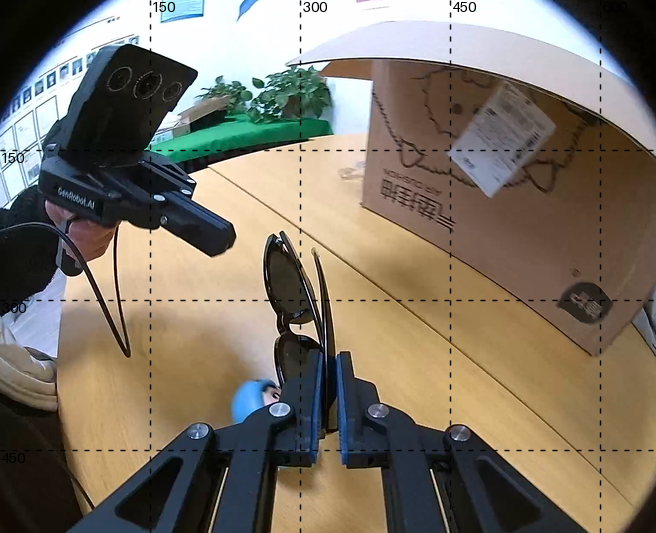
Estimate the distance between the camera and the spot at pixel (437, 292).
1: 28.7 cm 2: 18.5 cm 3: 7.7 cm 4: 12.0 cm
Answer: 1
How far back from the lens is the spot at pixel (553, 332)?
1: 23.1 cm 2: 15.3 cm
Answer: 1
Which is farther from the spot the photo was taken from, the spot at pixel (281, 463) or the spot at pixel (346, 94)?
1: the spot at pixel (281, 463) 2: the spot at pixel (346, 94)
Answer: 2
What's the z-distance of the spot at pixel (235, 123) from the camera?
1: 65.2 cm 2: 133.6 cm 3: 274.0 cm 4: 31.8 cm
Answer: 2
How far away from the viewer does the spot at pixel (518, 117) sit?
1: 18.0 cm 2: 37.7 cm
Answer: 1
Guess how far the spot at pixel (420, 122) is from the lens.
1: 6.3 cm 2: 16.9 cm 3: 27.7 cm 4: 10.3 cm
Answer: 3
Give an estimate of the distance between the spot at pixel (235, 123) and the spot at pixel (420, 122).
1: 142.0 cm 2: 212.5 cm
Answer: 1
